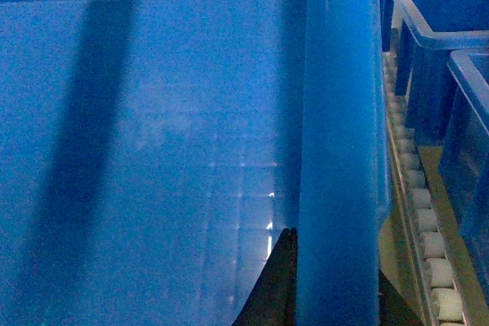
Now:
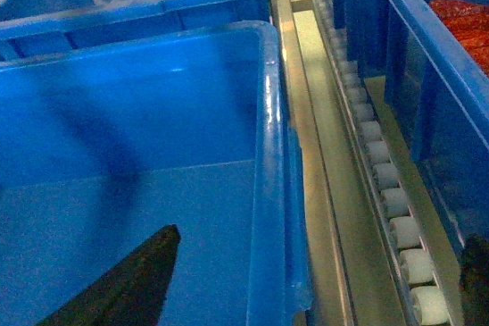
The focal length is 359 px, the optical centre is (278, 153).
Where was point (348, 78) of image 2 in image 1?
[402, 143]
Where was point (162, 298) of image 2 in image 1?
on the gripper
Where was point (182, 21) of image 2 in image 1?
hidden
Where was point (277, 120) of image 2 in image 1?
moved
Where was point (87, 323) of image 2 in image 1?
on the gripper
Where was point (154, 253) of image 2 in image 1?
on the gripper
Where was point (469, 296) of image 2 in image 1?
on the gripper
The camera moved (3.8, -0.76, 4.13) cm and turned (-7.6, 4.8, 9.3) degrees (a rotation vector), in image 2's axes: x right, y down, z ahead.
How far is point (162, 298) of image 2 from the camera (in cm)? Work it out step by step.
Match in image 1: it moves with the camera, so can't triangulate
Estimated depth ≈ 9.3 cm
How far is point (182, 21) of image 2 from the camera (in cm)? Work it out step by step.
Match in image 1: hidden, so can't triangulate
Estimated depth ≈ 40.3 cm
